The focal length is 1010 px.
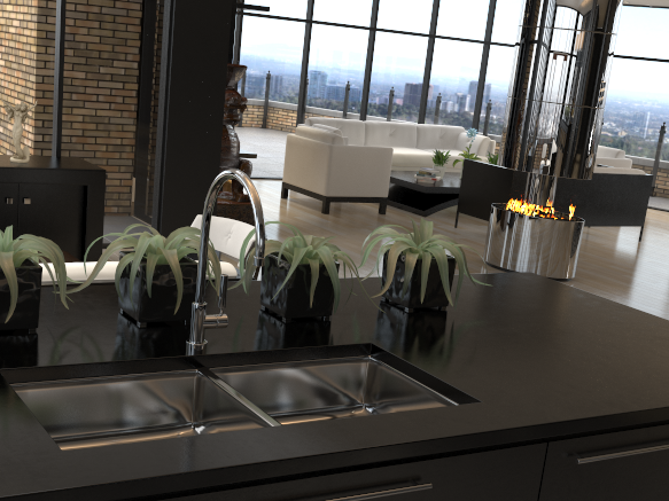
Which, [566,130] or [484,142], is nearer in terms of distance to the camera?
[566,130]

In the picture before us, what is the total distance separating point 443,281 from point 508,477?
849 mm

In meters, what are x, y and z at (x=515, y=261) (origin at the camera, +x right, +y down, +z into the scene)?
(1.58, 0.10, 8.86)

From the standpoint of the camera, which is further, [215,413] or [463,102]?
[463,102]

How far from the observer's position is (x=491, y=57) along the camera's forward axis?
14898mm

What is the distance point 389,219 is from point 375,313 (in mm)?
8451

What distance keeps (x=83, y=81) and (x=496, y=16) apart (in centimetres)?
837

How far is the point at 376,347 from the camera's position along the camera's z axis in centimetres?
242

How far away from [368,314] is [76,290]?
0.78m

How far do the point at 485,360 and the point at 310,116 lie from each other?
37.2ft

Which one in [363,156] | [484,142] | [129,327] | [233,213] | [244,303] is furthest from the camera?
[484,142]

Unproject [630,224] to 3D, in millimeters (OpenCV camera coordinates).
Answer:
(3276, -284, 11321)

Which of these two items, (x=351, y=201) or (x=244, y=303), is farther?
(x=351, y=201)

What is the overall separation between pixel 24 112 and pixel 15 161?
0.34 metres

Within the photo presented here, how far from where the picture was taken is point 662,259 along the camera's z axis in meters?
10.5

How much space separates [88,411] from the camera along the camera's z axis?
2.09 m

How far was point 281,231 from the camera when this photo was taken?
9.77m

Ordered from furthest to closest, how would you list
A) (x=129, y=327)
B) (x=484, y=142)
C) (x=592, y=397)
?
(x=484, y=142) > (x=129, y=327) > (x=592, y=397)

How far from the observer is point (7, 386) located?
1.88m

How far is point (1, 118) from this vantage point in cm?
759

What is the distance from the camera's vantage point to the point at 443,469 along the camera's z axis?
1.88 m

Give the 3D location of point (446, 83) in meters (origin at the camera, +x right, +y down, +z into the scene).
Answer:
(1.59, -2.35, 14.58)

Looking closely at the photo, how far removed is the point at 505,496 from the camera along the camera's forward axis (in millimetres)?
1990
